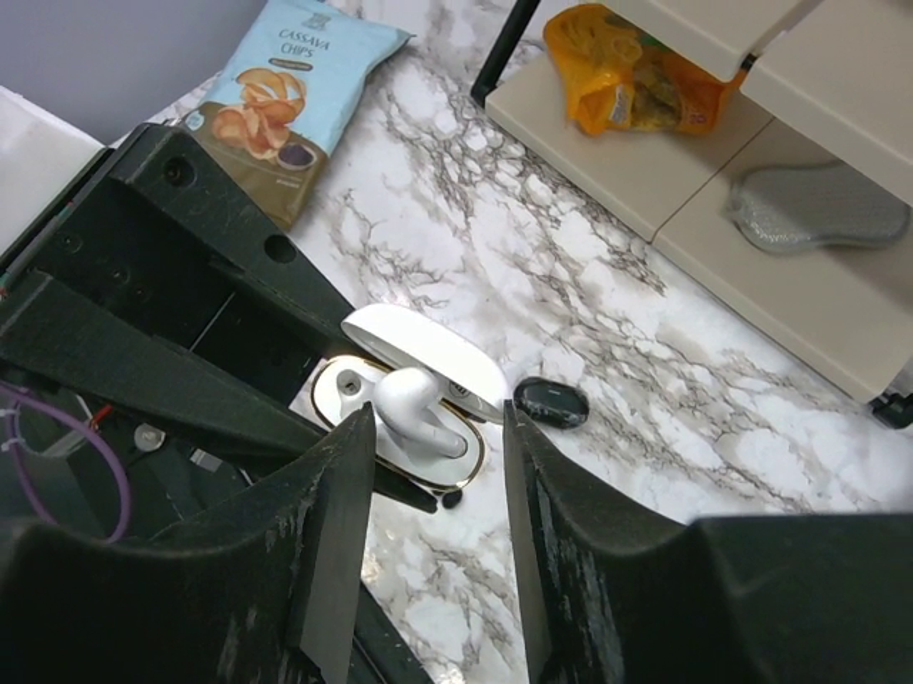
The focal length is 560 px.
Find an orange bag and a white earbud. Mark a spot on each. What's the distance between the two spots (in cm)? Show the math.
Orange bag: at (625, 81), depth ≈ 50.0 cm
White earbud: at (404, 398), depth ≈ 14.8 cm
Difference across the image ≈ 29.9 cm
Depth difference = 50.0 − 14.8 = 35.2 cm
Distance = √(difference across the image² + depth difference²) = √(29.9² + 35.2²) = 46.2 cm
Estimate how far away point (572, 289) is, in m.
0.543
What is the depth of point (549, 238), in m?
0.562
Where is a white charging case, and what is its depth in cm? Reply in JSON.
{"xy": [397, 335], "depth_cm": 14.9}
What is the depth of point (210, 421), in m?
0.153
